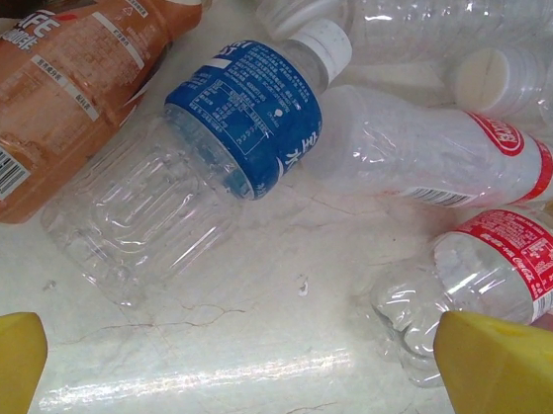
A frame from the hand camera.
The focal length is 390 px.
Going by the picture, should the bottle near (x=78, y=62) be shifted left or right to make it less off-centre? Right.
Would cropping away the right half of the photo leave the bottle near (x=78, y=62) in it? Yes.
